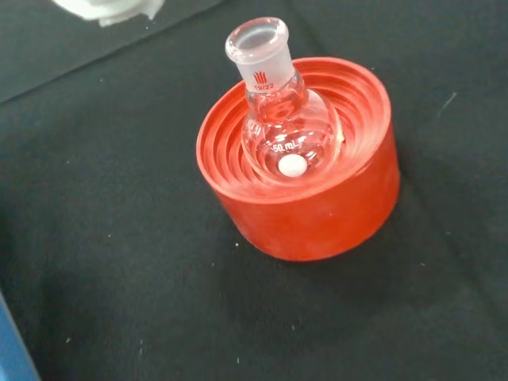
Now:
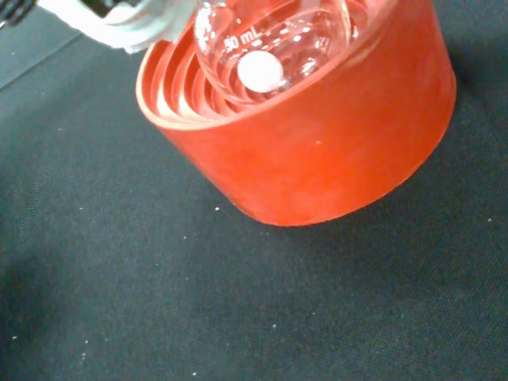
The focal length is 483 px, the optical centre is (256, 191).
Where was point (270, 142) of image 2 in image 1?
[303, 213]
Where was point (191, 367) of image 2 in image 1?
[234, 355]
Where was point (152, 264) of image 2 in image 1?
[188, 284]
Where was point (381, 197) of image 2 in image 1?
[357, 244]
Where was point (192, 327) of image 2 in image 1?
[230, 329]
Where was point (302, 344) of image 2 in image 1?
[313, 339]
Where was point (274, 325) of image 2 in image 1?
[292, 327]
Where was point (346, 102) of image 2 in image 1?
[350, 193]
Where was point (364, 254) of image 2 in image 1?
[349, 282]
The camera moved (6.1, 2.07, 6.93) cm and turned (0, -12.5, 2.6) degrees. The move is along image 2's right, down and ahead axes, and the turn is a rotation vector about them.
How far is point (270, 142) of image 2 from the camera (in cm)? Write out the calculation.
In image 1: (303, 213)
Lens distortion: small
Without the rotation = (303, 213) rotated by (0, 12.5, -2.6) degrees = (414, 209)
Parallax in x = 414 - 270 = 144 px
Pixels from centre = 414 - 256 = 158 px
Depth = (focal length × move right - pixels from centre × move ahead) / parallax = (483 × 6.1 - 158 × 6.93) / 144 = (2946.3 - 1094.94) / 144 = 1851.36 / 144 = 12.9 cm
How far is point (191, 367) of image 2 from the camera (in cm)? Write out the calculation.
In image 1: (234, 355)
Lens distortion: small
Without the rotation = (234, 355) rotated by (0, 12.5, -2.6) degrees = (348, 356)
Parallax in x = 348 - 191 = 157 px
Pixels from centre = 348 - 256 = 92 px
Depth = (focal length × move right - pixels from centre × move ahead) / parallax = (483 × 6.1 - 92 × 6.93) / 157 = (2946.3 - 637.56) / 157 = 2308.74 / 157 = 14.7 cm
